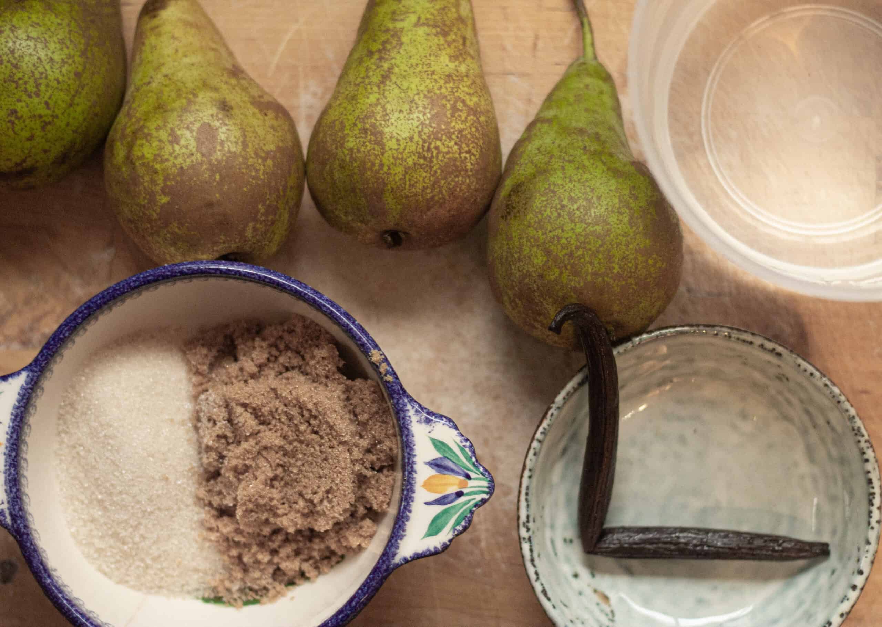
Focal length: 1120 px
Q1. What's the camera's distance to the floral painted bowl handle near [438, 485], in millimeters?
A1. 360 millimetres

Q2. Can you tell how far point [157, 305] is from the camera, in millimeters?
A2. 388 millimetres

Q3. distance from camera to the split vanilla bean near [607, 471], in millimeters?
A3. 383 millimetres

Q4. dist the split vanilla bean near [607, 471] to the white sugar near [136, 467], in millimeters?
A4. 162 millimetres

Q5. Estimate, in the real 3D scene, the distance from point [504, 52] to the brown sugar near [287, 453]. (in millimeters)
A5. 175 millimetres

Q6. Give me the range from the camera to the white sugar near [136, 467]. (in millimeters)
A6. 384 millimetres

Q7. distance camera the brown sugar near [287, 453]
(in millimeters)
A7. 379 millimetres

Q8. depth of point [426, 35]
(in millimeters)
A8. 392 millimetres

